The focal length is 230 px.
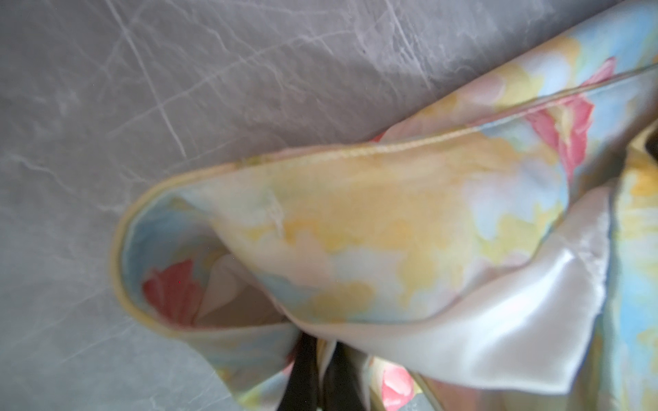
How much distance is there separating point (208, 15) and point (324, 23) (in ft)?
0.14

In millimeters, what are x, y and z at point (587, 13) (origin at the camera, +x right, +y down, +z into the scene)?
(128, -84, 110)

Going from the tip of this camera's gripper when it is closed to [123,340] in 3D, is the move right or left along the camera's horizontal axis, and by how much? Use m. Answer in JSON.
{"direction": "left", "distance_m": 0.083}

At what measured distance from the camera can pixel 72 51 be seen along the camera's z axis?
3.06 inches

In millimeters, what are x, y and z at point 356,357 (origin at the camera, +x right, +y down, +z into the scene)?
(11, 44, 69)

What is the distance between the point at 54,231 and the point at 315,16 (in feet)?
0.41

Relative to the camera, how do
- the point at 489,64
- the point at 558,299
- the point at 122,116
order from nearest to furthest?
the point at 558,299
the point at 122,116
the point at 489,64

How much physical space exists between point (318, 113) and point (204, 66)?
0.04 metres

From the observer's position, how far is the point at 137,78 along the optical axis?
0.08m

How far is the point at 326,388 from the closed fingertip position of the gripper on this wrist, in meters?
0.03

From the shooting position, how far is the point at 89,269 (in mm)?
90

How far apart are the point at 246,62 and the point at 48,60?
64mm

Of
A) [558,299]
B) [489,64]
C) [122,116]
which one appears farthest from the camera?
[489,64]

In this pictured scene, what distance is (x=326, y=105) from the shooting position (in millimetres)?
97

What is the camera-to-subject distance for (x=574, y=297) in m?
0.06

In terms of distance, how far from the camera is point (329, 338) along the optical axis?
65 mm

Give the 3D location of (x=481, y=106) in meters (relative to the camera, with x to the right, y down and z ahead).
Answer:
(0.060, -0.033, 0.087)

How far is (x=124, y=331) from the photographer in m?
0.10

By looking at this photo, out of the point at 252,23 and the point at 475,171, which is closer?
the point at 475,171

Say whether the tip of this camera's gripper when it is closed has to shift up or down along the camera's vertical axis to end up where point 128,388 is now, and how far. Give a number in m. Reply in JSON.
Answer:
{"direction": "down", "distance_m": 0.026}

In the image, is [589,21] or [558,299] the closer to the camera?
[558,299]

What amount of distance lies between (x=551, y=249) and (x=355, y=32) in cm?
9.6

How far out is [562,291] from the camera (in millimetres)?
63

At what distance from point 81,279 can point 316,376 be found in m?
0.10

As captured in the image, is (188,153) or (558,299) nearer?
(558,299)

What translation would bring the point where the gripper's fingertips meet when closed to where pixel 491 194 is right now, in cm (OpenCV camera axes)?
(4.7, -5.3, -3.2)

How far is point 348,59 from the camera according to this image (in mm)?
95
